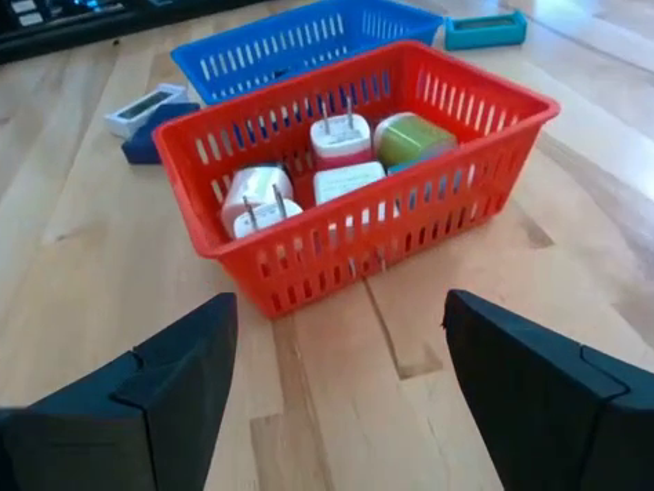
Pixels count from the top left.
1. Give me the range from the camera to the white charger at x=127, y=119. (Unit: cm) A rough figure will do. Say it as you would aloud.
thirty-six centimetres
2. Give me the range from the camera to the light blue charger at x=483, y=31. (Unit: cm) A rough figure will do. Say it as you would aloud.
thirty-six centimetres
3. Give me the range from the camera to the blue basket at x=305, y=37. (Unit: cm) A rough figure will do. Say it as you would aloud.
thirty-five centimetres
